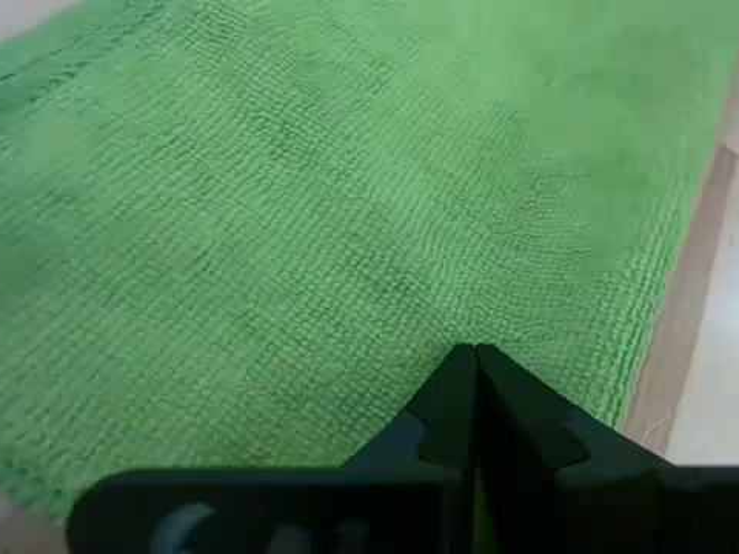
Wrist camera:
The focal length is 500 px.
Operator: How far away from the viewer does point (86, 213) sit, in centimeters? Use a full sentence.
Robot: The estimated depth of point (86, 213) from the camera is 9.7 centimeters.
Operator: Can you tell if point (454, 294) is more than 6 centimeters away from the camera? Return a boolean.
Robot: True
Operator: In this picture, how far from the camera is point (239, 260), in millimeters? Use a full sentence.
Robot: Looking through the camera, point (239, 260) is about 101 millimeters away.
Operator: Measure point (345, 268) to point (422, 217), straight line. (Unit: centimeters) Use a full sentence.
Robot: The estimated distance from point (422, 217) to point (345, 268) is 2.3 centimeters.
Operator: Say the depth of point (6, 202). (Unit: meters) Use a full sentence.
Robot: Measured from the camera, point (6, 202) is 0.094 meters away.
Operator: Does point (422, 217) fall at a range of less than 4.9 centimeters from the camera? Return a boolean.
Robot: False
